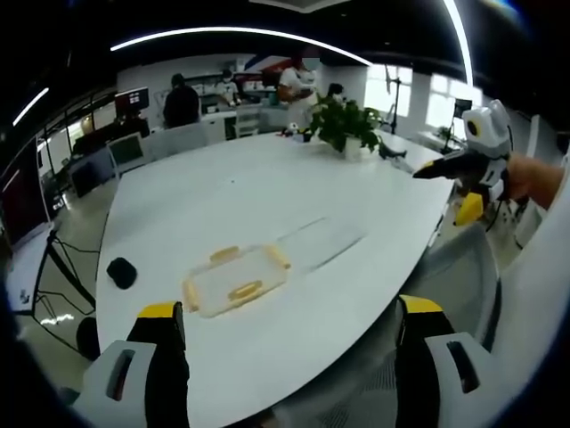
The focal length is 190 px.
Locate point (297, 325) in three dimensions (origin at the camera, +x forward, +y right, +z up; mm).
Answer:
(262, 11, -175)

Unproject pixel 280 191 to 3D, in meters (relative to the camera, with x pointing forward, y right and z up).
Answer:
(0.594, -0.028, 0.074)

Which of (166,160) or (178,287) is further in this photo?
(166,160)

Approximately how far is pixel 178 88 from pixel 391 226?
2.518m

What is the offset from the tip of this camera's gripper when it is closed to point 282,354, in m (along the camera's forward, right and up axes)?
(0.097, -0.008, -0.154)

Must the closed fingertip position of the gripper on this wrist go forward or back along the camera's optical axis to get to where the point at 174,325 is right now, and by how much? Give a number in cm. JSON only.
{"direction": "back", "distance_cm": 5.9}

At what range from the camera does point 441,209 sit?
0.542 meters

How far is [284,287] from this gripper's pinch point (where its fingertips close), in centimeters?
21.2

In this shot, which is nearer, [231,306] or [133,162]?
[231,306]

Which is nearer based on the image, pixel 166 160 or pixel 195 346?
pixel 195 346

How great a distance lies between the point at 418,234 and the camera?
0.435m

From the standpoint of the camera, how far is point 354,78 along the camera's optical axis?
4512 mm

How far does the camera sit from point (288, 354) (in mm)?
222

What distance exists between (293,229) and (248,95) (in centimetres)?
504.7

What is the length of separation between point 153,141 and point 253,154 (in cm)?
66.9

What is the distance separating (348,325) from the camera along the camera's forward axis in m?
0.259

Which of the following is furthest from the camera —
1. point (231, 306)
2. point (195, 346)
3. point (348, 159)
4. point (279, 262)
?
point (348, 159)

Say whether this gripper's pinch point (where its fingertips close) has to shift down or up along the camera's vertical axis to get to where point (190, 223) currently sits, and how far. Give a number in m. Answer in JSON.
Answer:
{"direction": "up", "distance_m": 0.027}

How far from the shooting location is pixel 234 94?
13.098 ft

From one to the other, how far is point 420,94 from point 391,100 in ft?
3.088

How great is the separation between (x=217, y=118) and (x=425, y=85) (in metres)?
5.188

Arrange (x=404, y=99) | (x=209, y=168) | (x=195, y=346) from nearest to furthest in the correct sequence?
(x=195, y=346) → (x=209, y=168) → (x=404, y=99)

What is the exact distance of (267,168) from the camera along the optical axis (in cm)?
74.6

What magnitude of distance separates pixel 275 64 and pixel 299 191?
17.947 ft

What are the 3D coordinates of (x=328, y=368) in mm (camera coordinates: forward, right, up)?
(207, 57, -228)

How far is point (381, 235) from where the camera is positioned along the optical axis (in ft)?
1.426

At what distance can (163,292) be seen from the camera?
28.3 cm
